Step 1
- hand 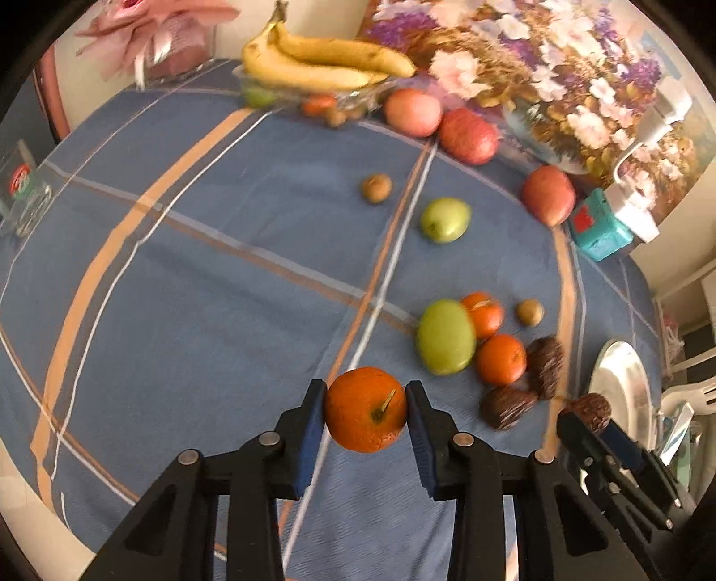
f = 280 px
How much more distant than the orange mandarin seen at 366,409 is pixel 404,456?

7.0 centimetres

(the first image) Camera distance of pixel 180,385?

14.7 centimetres

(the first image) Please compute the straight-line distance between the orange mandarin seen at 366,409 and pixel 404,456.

9.7 centimetres

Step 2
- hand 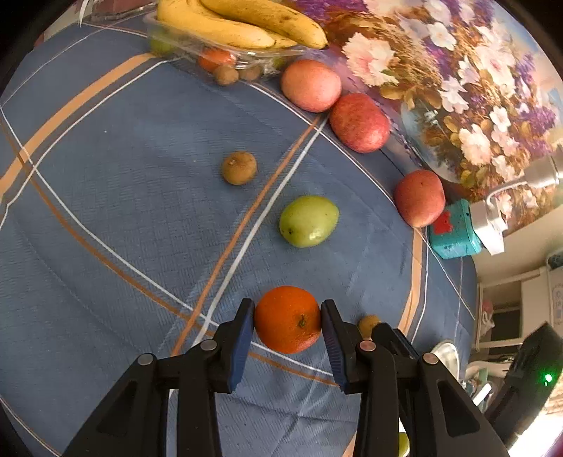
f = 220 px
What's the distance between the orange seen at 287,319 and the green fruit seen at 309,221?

7.2 centimetres

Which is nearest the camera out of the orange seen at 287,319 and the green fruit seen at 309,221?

the orange

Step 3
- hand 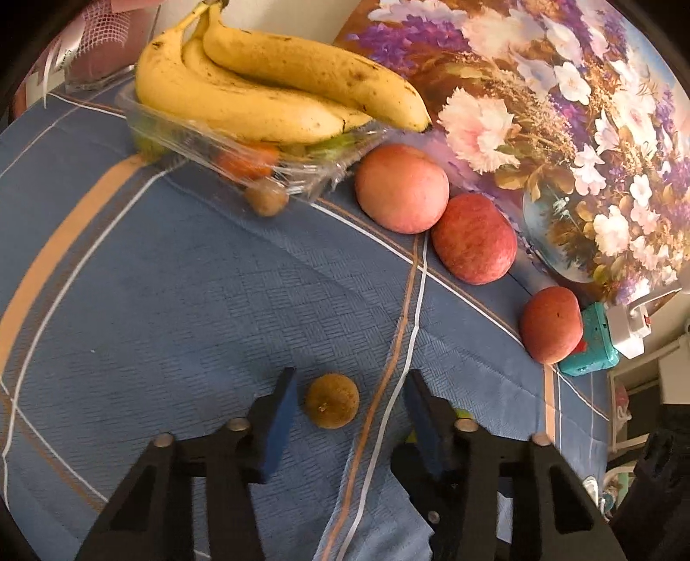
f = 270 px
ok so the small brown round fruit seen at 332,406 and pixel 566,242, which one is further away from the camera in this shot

pixel 566,242

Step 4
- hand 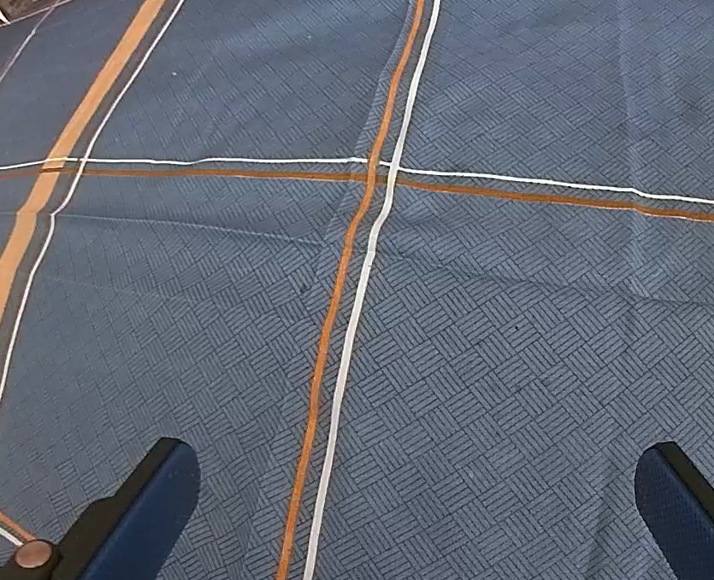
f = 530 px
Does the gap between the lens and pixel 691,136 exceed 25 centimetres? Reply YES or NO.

NO

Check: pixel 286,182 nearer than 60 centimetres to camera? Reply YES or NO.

YES

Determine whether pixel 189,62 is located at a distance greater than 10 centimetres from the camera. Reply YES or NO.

YES

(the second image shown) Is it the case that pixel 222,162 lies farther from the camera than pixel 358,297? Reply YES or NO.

NO

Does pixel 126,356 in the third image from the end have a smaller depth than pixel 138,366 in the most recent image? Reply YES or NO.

YES

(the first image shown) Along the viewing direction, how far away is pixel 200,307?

16.7 centimetres

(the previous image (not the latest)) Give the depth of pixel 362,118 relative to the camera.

15.2 centimetres

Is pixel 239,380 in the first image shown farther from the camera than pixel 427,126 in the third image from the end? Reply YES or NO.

NO

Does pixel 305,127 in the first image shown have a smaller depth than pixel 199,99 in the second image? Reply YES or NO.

NO

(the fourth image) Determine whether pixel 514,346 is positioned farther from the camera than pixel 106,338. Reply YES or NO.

NO

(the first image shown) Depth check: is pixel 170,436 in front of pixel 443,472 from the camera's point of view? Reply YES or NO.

NO

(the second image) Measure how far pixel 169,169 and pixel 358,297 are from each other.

19.6 centimetres

